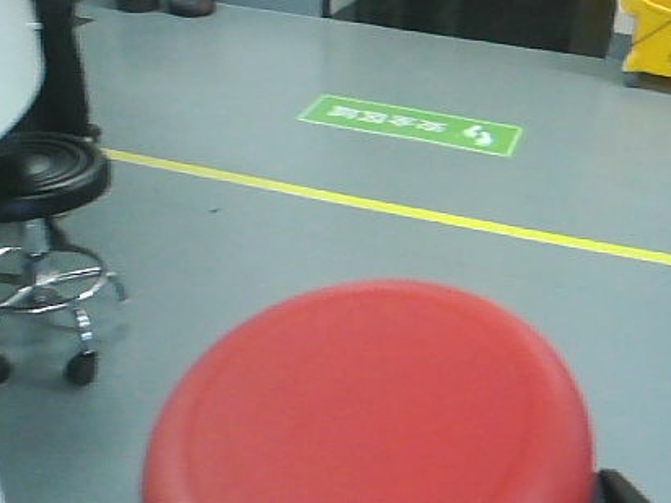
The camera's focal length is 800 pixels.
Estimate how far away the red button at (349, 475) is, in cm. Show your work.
Physical size ≈ 4.1 cm
Edges: (145, 475), (592, 475)
Size in pixels = 592 - 145 = 447 px
Distance from the camera = focal length × physical size / size in pixels = 800 × 4.1 / 447 = 7.3 cm
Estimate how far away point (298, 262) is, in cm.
213.6
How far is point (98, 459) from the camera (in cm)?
152.4
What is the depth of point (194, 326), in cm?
188.1
